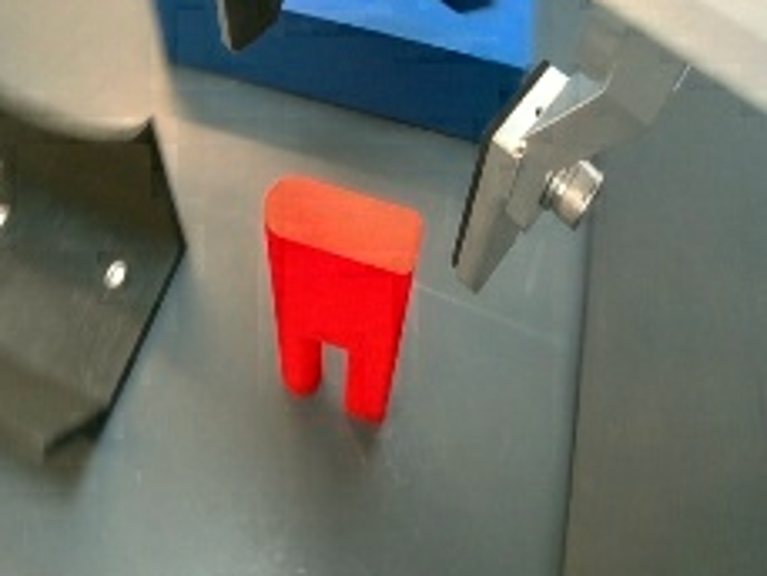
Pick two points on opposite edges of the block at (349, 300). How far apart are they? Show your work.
Real size ≈ 4.8 cm
Edges: (272, 285), (403, 312)
Size in pixels = √((403 − 272)² + (312 − 285)²) = 134 px
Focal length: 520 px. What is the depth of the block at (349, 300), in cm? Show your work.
Distance = focal length × real size / size in pixels = 520 × 4.8 / 134 = 18.6 cm
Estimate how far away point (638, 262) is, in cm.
25.4
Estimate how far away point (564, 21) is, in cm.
37.8
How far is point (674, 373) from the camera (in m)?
0.216
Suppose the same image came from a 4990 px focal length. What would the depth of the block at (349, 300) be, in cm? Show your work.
Distance = focal length × real size / size in pixels = 4990 × 4.8 / 134 = 178.7 cm
